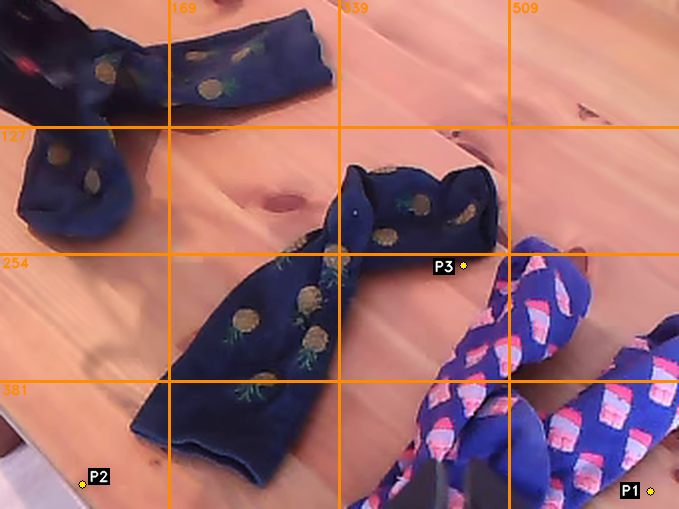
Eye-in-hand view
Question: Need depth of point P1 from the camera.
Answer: 0.442m

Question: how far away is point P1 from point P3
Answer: 0.174m

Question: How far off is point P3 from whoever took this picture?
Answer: 0.542m

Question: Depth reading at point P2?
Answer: 0.464m

